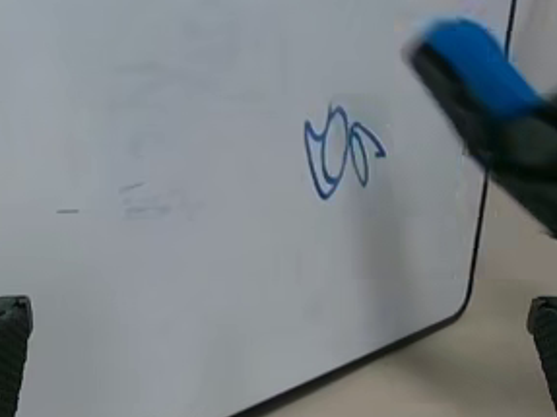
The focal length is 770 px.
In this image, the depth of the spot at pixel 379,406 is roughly 0.252 m.
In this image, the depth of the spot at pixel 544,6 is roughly 0.855 m.
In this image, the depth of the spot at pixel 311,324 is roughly 0.240 m.
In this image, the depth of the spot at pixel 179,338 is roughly 0.197 m.
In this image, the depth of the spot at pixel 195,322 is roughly 0.201 m.
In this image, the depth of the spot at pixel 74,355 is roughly 0.172 m.
